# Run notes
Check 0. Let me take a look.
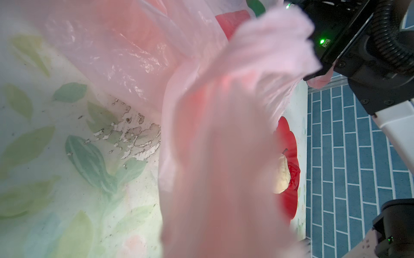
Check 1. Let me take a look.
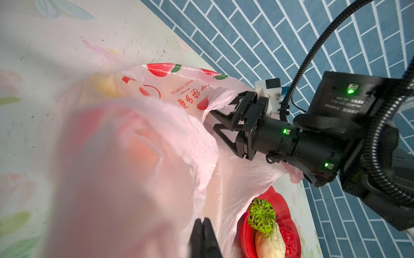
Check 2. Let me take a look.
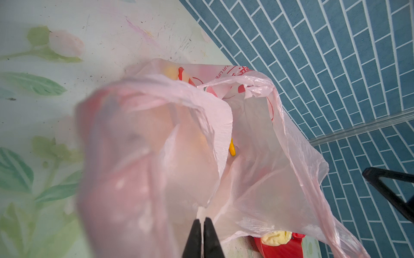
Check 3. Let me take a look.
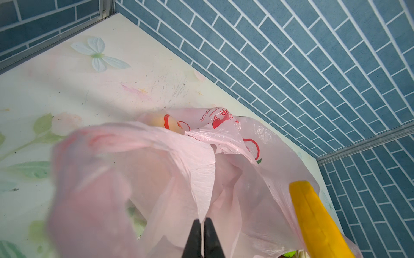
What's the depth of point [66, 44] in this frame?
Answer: 325 mm
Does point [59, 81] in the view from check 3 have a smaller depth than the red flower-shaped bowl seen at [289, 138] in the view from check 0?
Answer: yes
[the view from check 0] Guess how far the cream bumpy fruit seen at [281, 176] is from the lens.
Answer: 315 mm
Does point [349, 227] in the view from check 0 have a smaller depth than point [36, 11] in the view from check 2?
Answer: no
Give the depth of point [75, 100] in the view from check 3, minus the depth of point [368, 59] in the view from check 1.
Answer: -249 mm
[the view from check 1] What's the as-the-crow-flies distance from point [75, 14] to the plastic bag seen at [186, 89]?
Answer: 265 mm
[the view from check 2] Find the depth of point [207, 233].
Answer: 78 mm
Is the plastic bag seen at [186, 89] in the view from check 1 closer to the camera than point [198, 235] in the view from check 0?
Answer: no
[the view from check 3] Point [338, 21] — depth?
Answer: 427 mm
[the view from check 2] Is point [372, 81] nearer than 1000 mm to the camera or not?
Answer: yes
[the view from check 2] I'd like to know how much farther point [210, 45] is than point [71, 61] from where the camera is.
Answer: 314 mm
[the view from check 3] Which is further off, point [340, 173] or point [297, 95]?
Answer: point [340, 173]
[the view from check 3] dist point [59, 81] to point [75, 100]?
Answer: 47 mm
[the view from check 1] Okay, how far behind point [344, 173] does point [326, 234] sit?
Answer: 518 mm
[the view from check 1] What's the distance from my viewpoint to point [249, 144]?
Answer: 213 mm
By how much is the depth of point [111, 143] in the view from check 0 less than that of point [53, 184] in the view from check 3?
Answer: 57 mm
